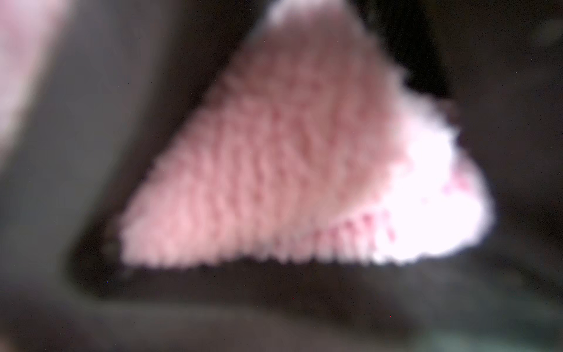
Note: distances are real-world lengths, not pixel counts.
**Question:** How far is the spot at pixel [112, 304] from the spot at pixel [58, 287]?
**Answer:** ~18 mm

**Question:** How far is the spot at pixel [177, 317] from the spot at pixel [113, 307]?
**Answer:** ~23 mm

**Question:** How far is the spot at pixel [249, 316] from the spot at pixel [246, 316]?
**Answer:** ~1 mm

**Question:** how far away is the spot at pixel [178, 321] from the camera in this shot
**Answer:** ~69 mm

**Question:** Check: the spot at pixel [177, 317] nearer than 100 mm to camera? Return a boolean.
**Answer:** true

